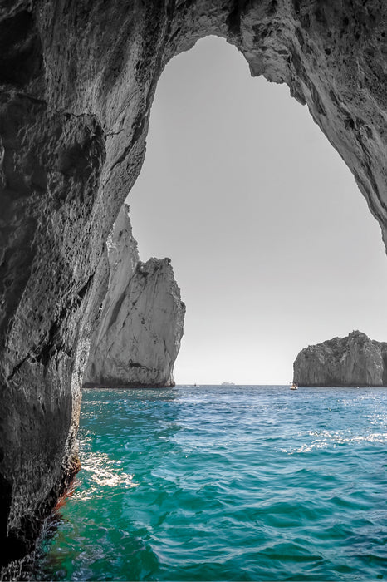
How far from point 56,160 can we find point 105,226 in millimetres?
3076

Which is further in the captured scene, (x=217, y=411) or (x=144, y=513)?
(x=217, y=411)

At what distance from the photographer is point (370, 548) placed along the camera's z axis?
3896 mm

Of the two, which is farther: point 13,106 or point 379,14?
point 379,14

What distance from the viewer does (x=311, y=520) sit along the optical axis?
4613mm

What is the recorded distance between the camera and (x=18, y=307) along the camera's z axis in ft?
11.9

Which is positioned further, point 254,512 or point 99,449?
point 99,449

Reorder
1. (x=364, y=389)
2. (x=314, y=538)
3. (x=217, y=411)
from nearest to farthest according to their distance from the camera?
(x=314, y=538)
(x=217, y=411)
(x=364, y=389)

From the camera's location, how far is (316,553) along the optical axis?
378 cm

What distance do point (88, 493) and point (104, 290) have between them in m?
4.88

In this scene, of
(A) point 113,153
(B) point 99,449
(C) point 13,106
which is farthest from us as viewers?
(B) point 99,449

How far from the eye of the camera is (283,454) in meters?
8.35

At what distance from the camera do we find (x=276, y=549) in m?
3.88

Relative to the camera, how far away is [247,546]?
394cm

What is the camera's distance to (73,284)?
5098mm

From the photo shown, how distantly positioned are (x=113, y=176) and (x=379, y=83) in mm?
5300

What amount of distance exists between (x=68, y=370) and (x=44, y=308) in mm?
1960

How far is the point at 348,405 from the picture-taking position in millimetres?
25188

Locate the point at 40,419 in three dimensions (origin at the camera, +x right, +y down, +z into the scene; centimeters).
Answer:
(-210, 176, 416)

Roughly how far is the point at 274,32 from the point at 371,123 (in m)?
4.45

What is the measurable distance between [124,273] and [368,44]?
5143cm

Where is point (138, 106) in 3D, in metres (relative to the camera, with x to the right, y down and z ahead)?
(-1.22, -4.06, 6.69)

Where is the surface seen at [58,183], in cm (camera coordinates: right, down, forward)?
(-178, -141, 398)
